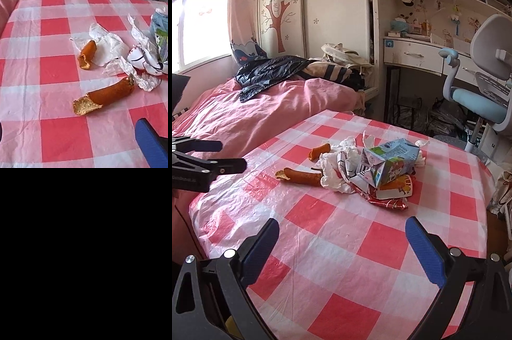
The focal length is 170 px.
Work out how far the long orange peel at (106, 96) is from the camera's viewpoint. Answer in centimeters.
Answer: 21.2
How far back from the lens is the surface at (20, 91), in centimeters?
Answer: 22.4
Which object, the surface at (32, 36) or the surface at (79, 120), has more distance to the camera?
Answer: surface at (32, 36)
Depth of the surface at (108, 15) from the viewer, in centimeters?
Answer: 34.8
Estimate how far from the lens the surface at (14, 98) is. Answer in centimeters.
Answer: 21.6
Say how far the surface at (41, 57) is from the surface at (32, 36). Answer in centimeters.
Answer: 5.9
Estimate the extra distance from the camera to the surface at (85, 29) compared with the surface at (41, 57). Answer in centimeters.
Answer: 4.9
